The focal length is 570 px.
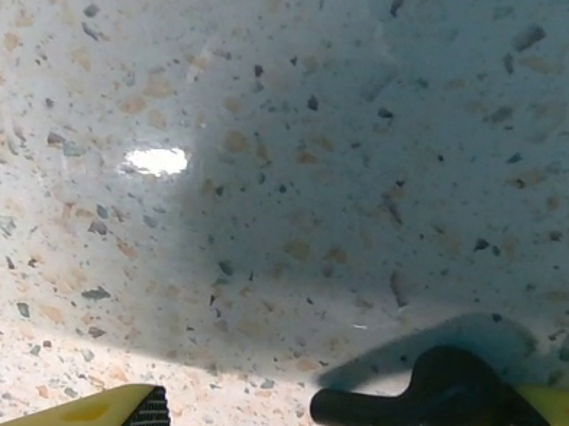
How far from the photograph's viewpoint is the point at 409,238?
81mm

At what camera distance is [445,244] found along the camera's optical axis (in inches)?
3.13

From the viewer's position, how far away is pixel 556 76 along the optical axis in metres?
0.065

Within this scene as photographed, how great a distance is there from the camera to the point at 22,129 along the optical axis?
0.300ft

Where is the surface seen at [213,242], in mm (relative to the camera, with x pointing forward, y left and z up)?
(91, 11, -5)

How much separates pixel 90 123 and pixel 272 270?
0.117 ft

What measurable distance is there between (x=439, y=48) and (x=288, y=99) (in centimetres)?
2.1

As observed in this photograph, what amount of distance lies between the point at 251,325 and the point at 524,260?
45mm

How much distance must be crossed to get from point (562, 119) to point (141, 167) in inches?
2.36

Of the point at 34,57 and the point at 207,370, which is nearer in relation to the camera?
the point at 34,57

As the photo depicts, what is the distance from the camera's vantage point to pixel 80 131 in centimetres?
8.8

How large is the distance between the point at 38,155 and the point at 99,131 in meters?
0.013

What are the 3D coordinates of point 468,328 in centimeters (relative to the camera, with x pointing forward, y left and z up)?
(8.5, -2.8, -1.7)

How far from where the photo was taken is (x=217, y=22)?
0.243ft

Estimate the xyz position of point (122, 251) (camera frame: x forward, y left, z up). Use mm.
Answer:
(97, 27, -6)

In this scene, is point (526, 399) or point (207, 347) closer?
point (526, 399)

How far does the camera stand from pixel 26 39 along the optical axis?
84 millimetres

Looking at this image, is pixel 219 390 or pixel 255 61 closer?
pixel 255 61

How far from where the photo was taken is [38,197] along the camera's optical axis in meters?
0.097

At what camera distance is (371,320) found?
0.089m

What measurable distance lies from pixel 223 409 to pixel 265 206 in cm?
4.6
